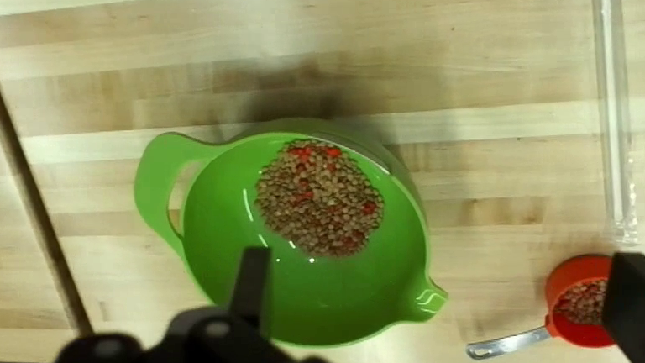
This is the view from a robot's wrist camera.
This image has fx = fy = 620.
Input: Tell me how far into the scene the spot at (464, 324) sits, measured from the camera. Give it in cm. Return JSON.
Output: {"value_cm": 56.3}
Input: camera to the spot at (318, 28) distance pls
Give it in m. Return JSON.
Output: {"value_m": 0.462}
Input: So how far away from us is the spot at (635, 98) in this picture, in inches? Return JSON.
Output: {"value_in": 17.6}
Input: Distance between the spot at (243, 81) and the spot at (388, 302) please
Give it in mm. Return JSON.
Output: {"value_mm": 210}
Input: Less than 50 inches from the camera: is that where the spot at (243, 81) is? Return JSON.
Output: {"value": true}
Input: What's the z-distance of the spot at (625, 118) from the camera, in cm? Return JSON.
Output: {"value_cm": 45.3}
